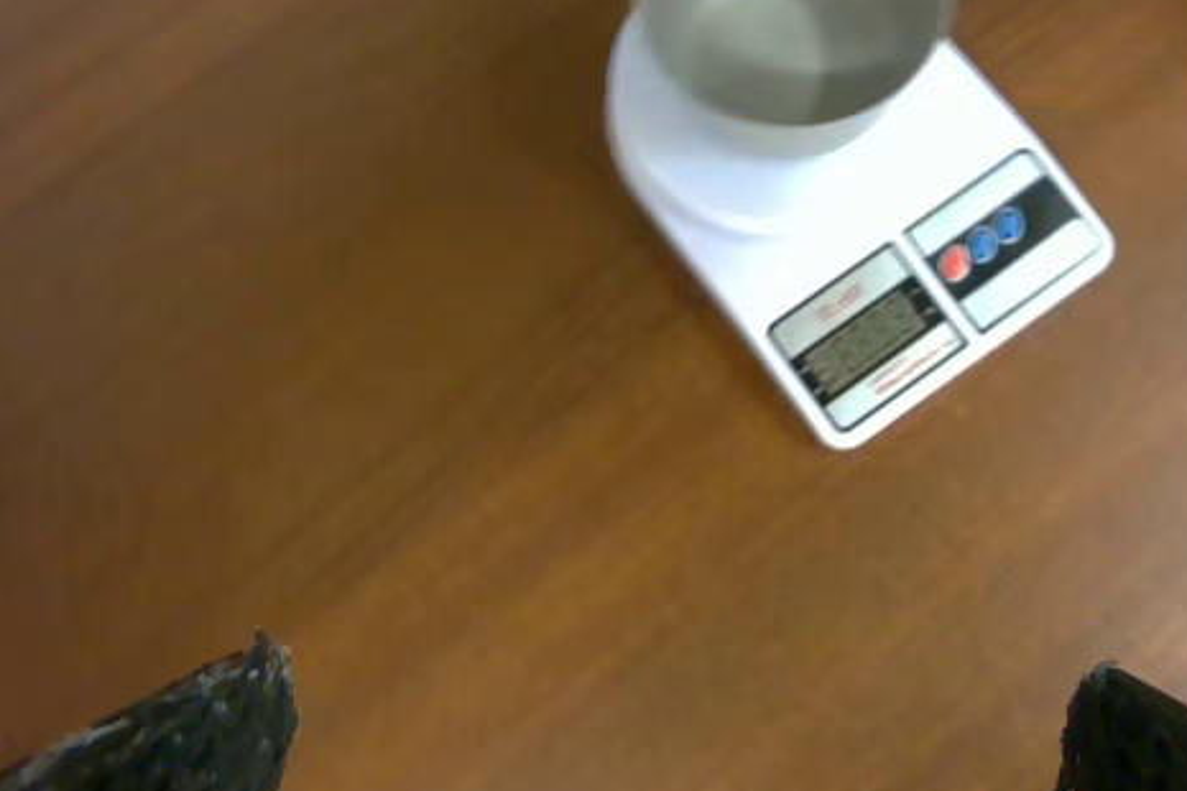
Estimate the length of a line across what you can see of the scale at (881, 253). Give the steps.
Physical span: about 15.5 cm
Edges: (694, 275), (970, 64)
Span in pixels = sqrt((970 - 694)^2 + (275 - 64)^2) = 347 px
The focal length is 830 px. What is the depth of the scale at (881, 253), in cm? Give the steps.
Depth = focal length * physical span / span in pixels = 830 * 15.5 / 347 = 37.1 cm
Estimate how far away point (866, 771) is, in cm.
33.4
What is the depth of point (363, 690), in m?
0.356
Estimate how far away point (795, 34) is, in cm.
35.8
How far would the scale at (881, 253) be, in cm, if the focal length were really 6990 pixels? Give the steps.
Depth = focal length * physical span / span in pixels = 6990 * 15.5 / 347 = 312.2 cm
